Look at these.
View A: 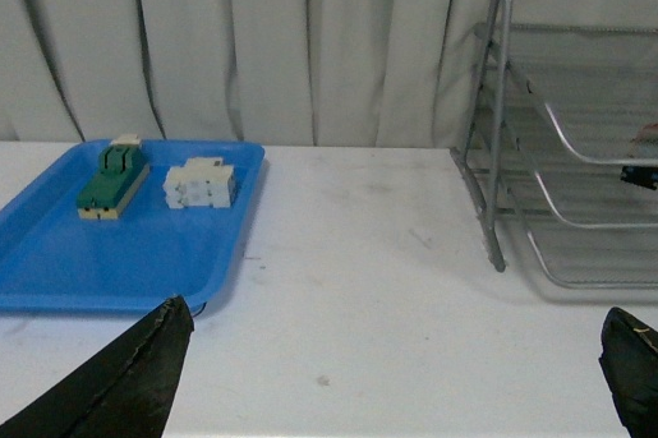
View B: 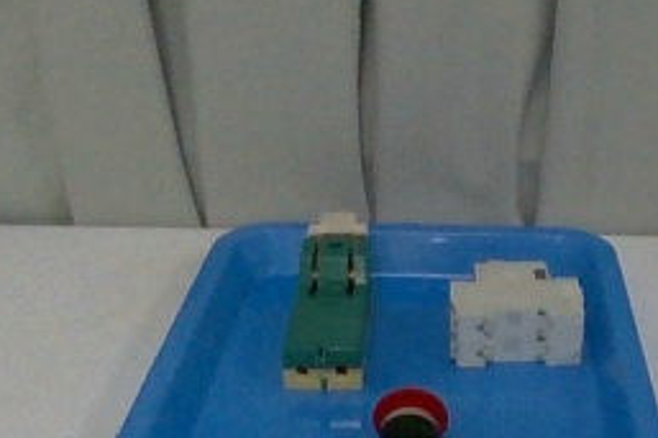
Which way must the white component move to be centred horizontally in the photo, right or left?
left

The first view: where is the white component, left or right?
left

